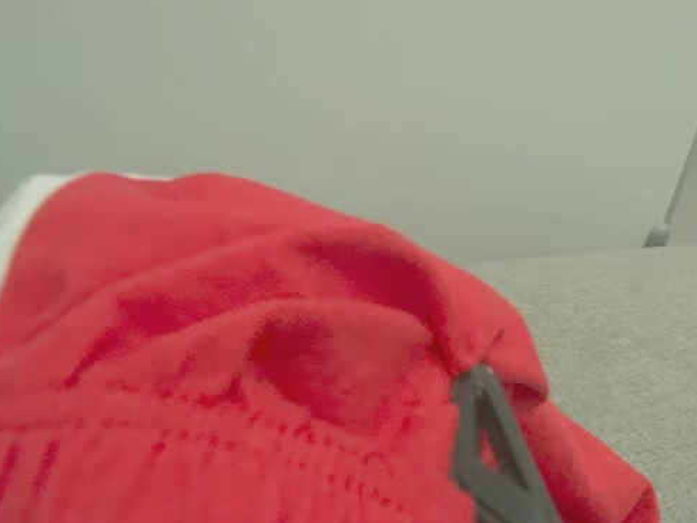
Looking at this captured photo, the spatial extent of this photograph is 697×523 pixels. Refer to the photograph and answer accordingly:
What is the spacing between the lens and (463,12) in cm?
68.8

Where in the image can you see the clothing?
(197, 384)

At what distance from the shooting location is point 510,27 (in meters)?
0.722

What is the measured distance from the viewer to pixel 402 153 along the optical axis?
72.6 centimetres

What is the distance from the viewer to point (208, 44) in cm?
59.5

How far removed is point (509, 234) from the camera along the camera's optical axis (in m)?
0.853

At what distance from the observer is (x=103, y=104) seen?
1.897ft

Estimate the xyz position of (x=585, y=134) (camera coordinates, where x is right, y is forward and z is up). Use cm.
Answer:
(28.7, 83.8, 15.3)

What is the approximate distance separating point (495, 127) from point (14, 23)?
1.514 ft

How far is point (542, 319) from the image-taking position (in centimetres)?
37.1

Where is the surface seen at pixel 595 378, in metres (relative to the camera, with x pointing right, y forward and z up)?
(0.117, 0.320, -0.056)

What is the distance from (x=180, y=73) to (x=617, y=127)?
21.18 inches

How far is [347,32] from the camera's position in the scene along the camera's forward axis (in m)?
0.645
